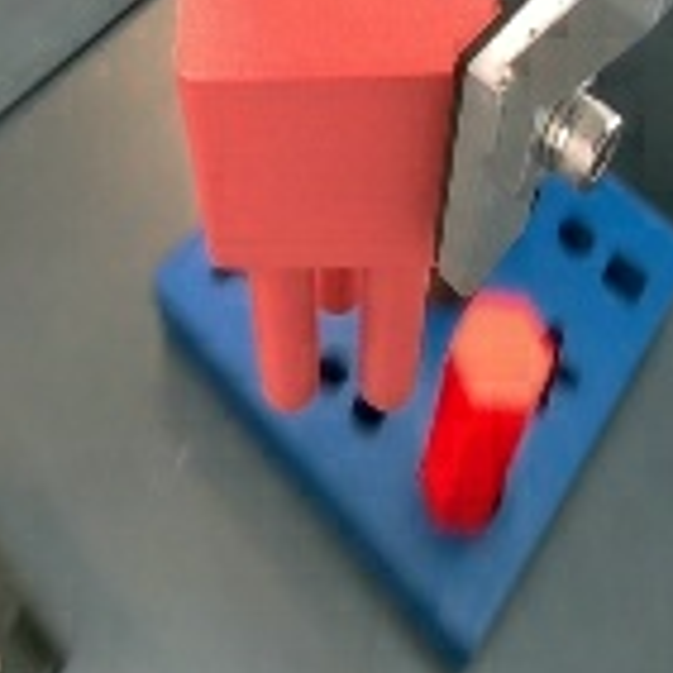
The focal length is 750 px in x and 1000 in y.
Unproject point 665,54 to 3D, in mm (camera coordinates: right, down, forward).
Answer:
(209, -134, 465)

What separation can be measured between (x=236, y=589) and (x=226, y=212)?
308mm

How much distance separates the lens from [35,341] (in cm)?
46.7

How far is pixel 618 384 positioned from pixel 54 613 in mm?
319

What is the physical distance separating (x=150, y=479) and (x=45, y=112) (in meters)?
0.24

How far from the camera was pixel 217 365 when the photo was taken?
16.35 inches

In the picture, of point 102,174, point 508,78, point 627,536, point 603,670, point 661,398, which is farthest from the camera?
point 102,174

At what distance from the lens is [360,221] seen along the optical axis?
0.13m

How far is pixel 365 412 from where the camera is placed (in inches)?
16.38

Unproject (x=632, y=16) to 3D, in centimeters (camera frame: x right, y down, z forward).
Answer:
(3.8, -3.1, 9.4)

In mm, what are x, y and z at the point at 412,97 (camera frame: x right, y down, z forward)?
(12, -27, 112)

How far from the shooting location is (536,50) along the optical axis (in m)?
0.10

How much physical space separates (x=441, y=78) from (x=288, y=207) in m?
0.03

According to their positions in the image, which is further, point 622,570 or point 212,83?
point 622,570

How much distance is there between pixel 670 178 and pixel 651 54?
6.8cm

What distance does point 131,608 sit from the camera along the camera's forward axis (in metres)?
0.41

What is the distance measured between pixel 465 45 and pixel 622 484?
37.4 cm

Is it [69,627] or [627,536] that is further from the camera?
[627,536]

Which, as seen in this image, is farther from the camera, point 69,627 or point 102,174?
point 102,174

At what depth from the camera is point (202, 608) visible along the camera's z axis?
0.41m

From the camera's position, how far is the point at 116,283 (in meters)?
0.48

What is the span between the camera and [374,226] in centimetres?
13.3

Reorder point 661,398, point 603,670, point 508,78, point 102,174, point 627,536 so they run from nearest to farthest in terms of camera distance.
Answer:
point 508,78, point 603,670, point 627,536, point 661,398, point 102,174
